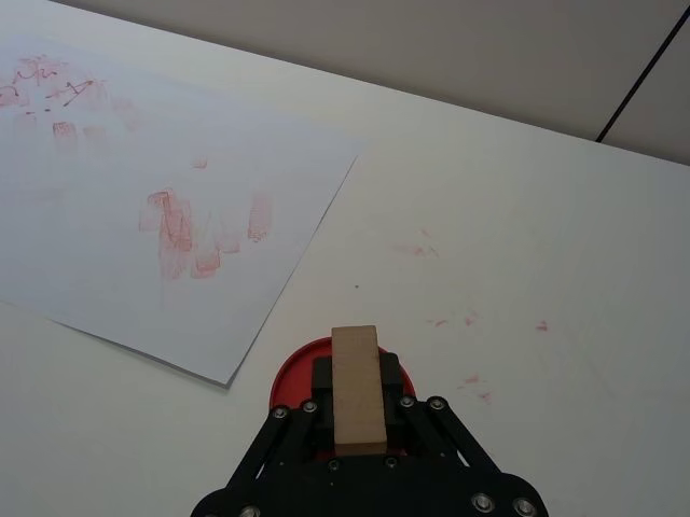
the wooden stamp near (356,372) compared to the point at (299,448), nearer: The point at (299,448).
straight-line distance the wooden stamp near (356,372) to the point at (325,187): 153 mm.
larger camera distance the point at (399,46) or the point at (249,408): The point at (399,46).
